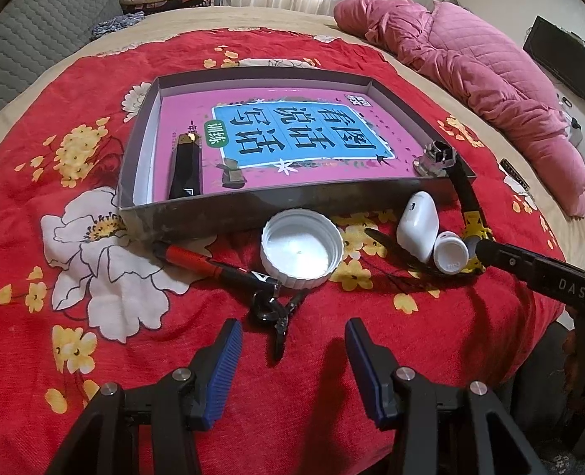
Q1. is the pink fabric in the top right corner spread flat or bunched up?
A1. it's bunched up.

Q2. Tell me: the grey box near (256, 212) or the point near (279, 317), which is nearer the camera?
A2. the point near (279, 317)

Q3. Check if the point near (417, 225) is closer to camera than the point at (187, 216).
A3. no

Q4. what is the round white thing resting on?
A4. the red floral cloth

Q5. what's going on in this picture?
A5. black gripper fingers are reaching over a red floral cloth with a grey-rimmed tray or box and a scatter of small black, white and red items on it.

